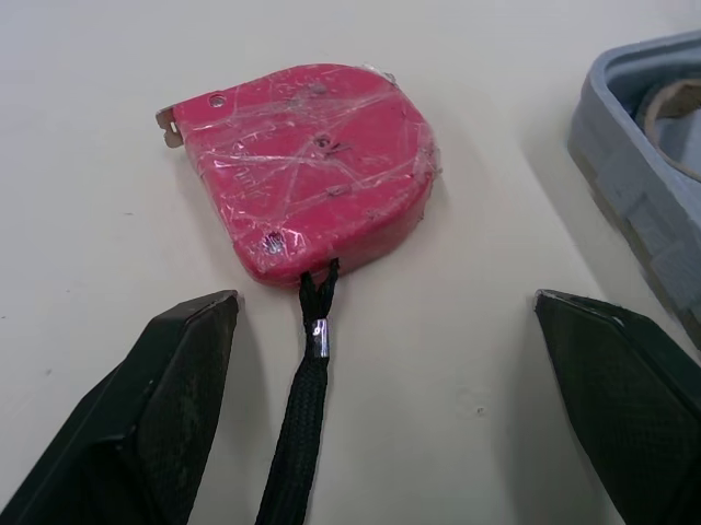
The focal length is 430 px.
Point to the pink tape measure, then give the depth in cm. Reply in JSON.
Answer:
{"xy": [312, 164], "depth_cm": 10.2}

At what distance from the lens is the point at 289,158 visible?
0.103 metres

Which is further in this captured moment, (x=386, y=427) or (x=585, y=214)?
(x=585, y=214)

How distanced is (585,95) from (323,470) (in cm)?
10.9

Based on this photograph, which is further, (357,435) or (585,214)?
(585,214)

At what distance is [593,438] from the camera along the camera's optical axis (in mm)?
80

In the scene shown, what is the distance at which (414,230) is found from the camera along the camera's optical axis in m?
0.110

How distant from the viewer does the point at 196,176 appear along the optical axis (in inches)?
4.70

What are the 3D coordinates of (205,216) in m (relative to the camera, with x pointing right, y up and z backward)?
(-0.039, 0.013, -0.113)

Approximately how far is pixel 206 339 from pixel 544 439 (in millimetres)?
70

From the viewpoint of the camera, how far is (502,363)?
94mm

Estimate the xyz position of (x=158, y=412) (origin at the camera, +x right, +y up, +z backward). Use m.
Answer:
(-0.027, -0.021, -0.060)

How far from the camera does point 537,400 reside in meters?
0.090

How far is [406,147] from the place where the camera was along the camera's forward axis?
10.4cm

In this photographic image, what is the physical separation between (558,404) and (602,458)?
0.014m

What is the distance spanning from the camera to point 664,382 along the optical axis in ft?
0.199
